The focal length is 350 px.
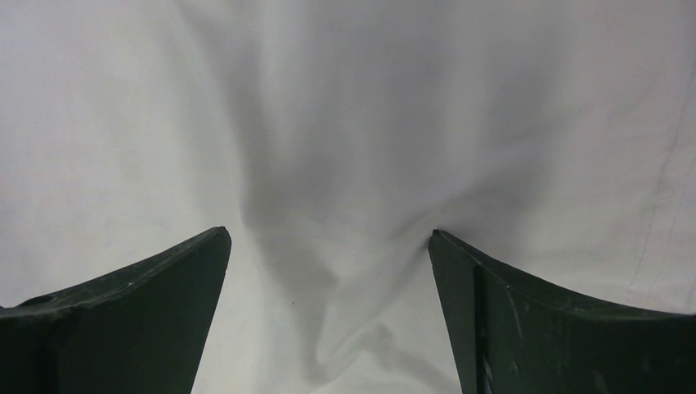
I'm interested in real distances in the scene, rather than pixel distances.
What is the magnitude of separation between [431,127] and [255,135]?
0.076m

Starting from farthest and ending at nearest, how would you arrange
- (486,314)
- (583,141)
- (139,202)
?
(139,202) > (583,141) > (486,314)

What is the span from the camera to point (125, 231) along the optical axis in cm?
19.6

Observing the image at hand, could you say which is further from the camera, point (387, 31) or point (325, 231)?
point (325, 231)

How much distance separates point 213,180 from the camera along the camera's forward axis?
17.0 cm

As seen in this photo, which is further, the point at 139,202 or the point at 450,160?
the point at 139,202

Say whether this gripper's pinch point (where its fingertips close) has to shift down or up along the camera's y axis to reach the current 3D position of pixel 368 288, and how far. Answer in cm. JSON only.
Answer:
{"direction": "down", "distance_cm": 2.7}

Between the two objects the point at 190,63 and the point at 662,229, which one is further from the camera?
the point at 190,63

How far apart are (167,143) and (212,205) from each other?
0.121 ft

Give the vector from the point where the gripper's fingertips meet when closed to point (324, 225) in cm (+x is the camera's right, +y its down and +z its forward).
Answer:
(-0.3, -0.4, 1.4)

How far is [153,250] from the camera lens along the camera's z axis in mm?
196

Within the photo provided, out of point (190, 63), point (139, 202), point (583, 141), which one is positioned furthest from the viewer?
point (139, 202)

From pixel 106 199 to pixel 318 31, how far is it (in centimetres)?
14.8

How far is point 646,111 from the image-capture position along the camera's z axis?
0.387 ft

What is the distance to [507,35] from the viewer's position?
0.121 metres

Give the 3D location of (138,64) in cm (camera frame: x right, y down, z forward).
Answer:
(-9.4, -6.0, 15.9)

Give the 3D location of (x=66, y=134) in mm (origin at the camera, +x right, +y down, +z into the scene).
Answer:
(-146, -32, 183)

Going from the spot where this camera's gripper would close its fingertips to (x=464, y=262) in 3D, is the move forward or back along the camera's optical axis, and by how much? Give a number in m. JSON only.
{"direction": "back", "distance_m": 0.037}

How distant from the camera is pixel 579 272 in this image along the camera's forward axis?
142mm

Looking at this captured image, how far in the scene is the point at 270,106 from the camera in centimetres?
15.0

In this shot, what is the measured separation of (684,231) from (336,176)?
0.434 feet

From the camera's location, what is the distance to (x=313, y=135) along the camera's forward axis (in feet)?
0.491

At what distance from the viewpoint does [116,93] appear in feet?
0.548

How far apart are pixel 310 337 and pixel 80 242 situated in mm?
150

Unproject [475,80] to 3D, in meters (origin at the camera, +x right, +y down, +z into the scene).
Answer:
(0.048, -0.042, 0.128)

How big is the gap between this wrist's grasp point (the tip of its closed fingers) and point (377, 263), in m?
0.029

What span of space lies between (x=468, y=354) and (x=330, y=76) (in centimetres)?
11.1
